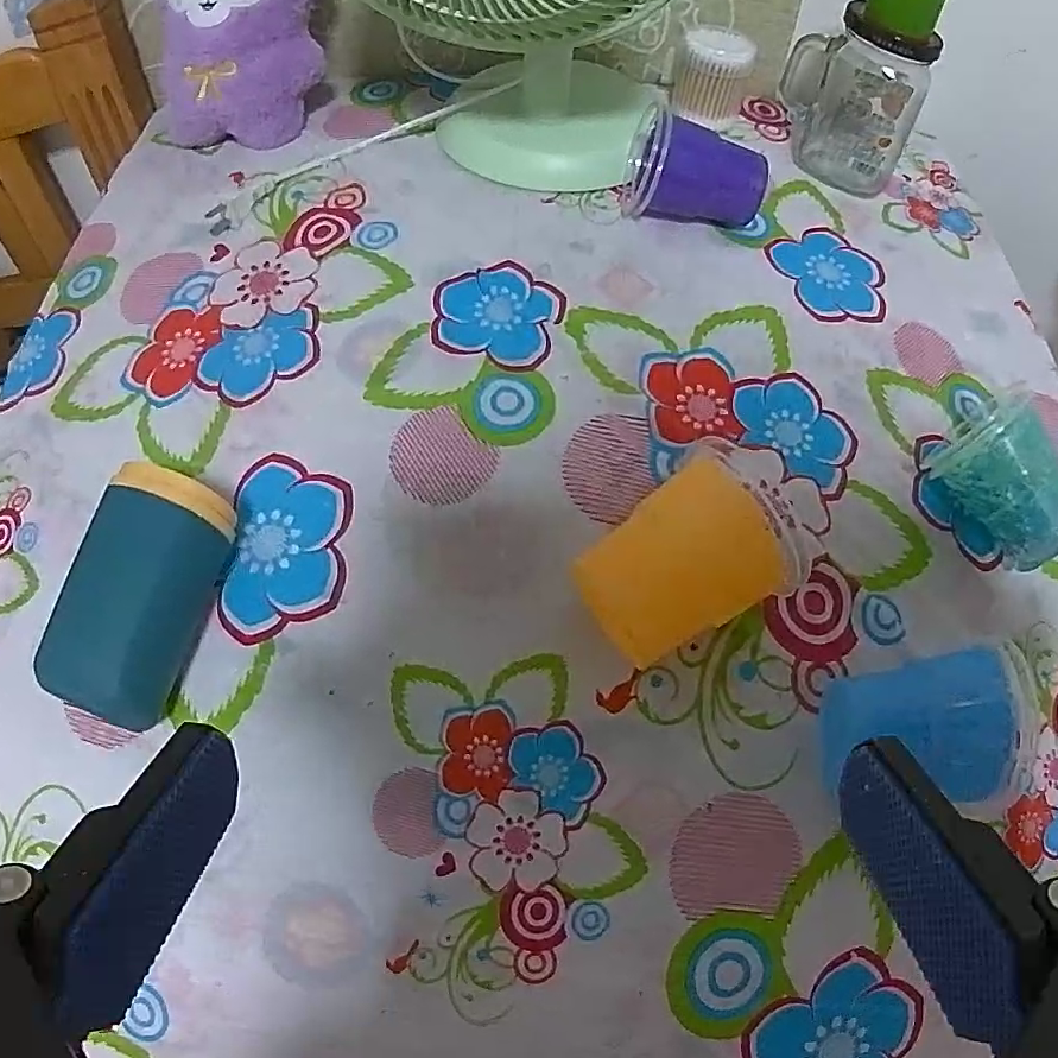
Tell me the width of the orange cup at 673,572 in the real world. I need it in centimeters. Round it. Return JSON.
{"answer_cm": 8}
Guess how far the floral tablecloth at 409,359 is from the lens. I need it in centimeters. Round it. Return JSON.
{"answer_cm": 39}
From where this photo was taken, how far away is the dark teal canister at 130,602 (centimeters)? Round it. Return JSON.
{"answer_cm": 27}
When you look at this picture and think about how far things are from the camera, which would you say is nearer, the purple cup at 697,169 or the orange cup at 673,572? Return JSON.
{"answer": "orange cup"}
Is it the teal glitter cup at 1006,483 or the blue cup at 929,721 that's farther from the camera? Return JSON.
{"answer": "teal glitter cup"}
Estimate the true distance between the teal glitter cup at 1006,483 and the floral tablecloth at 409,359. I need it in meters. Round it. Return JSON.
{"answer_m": 0.33}
